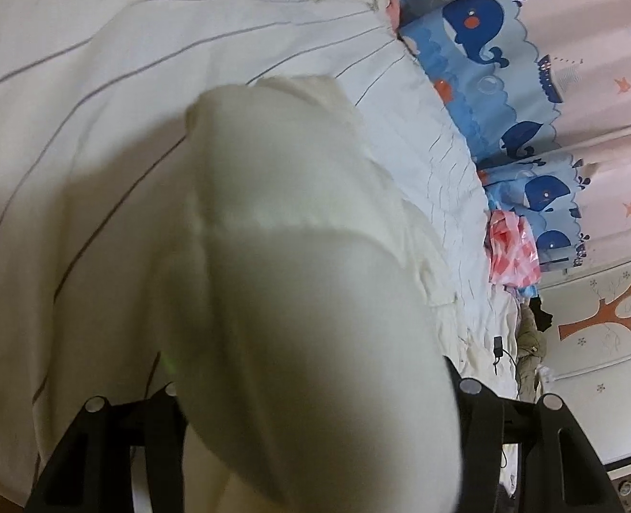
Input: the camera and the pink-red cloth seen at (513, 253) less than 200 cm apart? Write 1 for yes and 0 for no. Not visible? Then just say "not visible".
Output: 1
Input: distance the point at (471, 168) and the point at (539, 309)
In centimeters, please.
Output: 121.0
